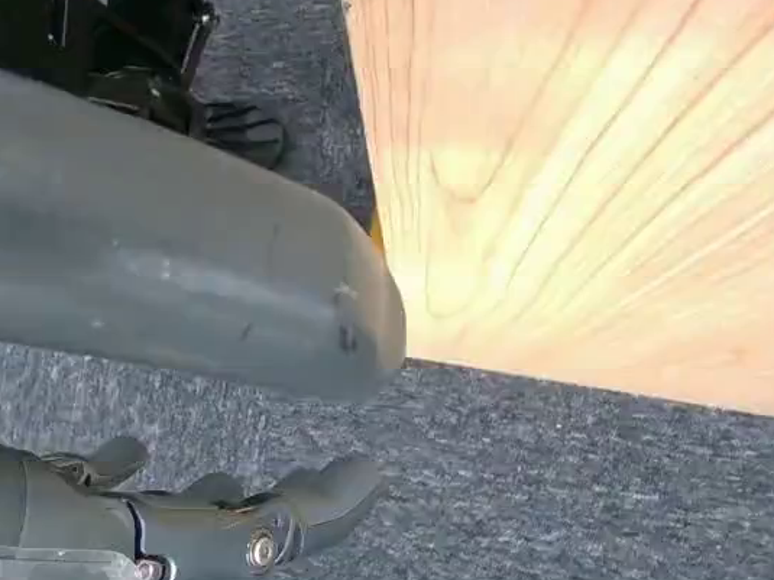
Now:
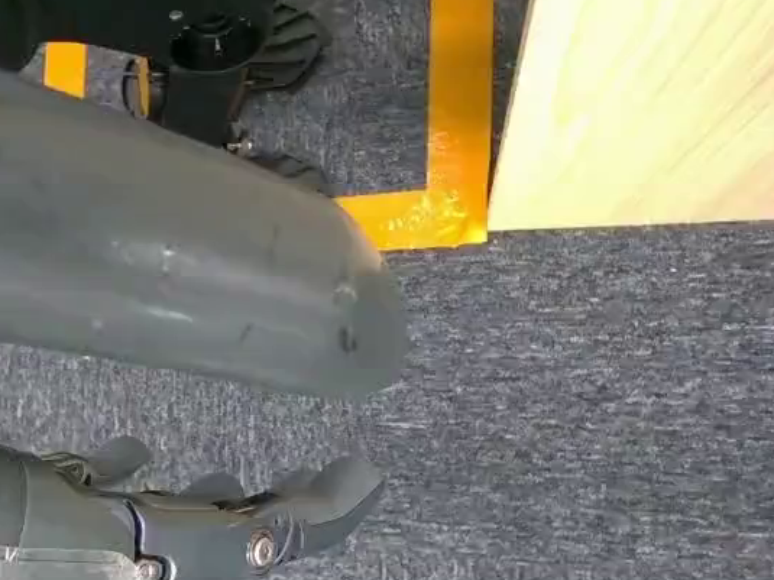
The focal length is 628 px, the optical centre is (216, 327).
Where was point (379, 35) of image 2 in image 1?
[338, 151]
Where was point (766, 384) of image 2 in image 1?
[619, 546]
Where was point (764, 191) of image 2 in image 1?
[634, 382]
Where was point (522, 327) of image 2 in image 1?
[419, 453]
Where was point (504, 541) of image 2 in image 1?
out of view
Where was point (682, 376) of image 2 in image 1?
[550, 525]
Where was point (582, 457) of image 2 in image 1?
out of view
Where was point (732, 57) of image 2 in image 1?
[564, 318]
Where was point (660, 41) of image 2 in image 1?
[500, 299]
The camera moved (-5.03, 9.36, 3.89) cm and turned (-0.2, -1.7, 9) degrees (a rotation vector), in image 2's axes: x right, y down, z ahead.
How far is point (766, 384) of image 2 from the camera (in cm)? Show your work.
Same point in image 1: (619, 546)
Lens distortion: small
Without the rotation = (619, 546) rotated by (0.2, 1.7, -9) degrees = (675, 480)
Disparity in y = 480 - 384 = 96 px
Pixels from centre = 480 - 327 = 153 px
Depth = (focal length * move down - pixels from centre * move ahead) / disparity = (628 * 9.36 - 153 * 3.89) / 96 = (5878.08 - 595.17) / 96 = 5282.91 / 96 = 55.0 cm
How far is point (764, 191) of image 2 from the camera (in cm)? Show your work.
Same point in image 1: (634, 382)
Lens distortion: too large to triangulate
Depth by eye: about 48.7 cm
